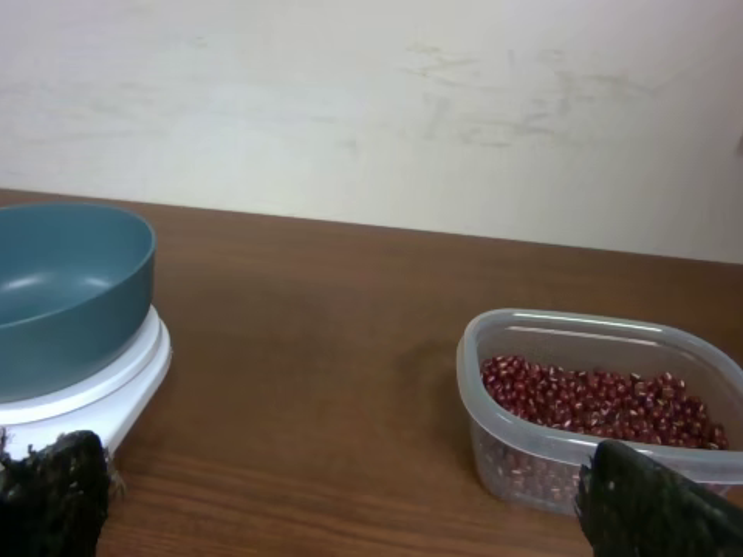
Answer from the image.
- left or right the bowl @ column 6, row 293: Left.
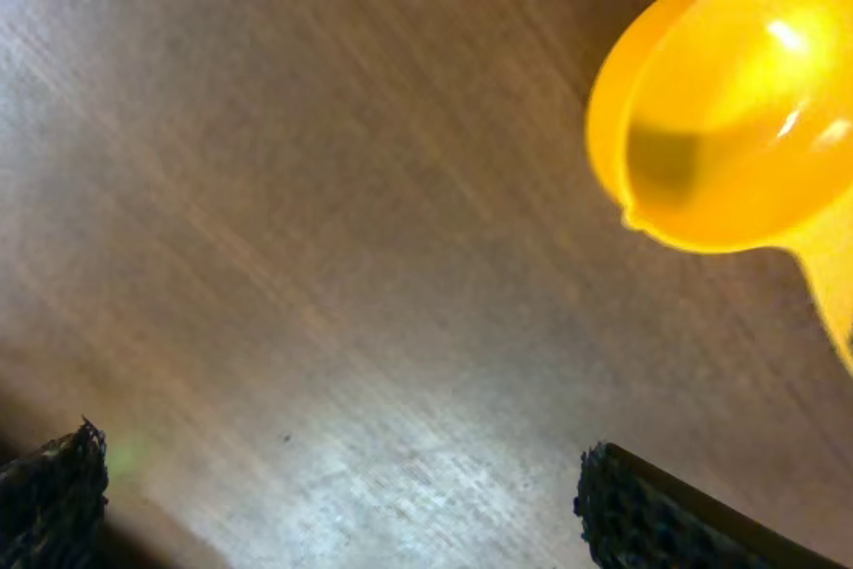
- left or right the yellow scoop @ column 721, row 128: Right.
